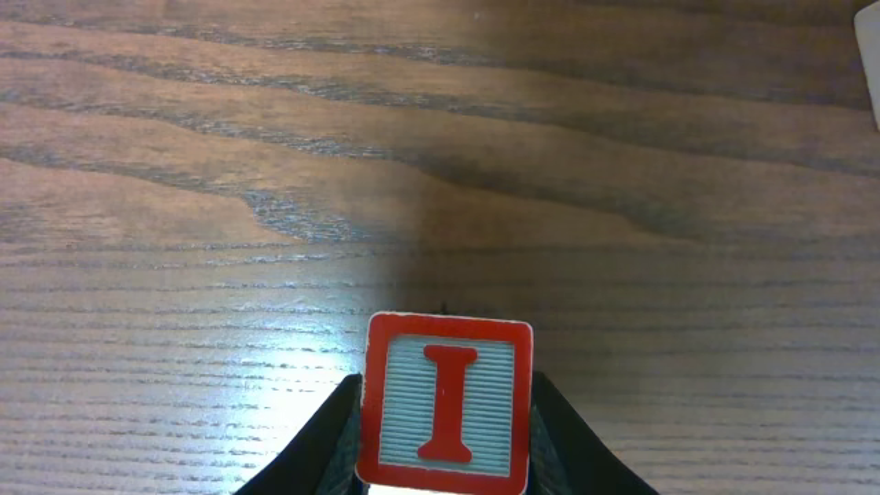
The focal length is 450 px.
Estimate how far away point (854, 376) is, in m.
0.11
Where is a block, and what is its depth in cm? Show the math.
Pixel: (447, 377)
Edge pixels: (362, 397), (529, 410)
Apparent size = √((529 − 362)² + (410 − 397)²) = 168 px
True size ≈ 3.0 cm
Distance from the camera = focal length × true size ÷ apparent size = 450 × 3.0 ÷ 168 = 8.0 cm
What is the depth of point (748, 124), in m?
0.10
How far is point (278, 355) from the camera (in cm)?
11.4
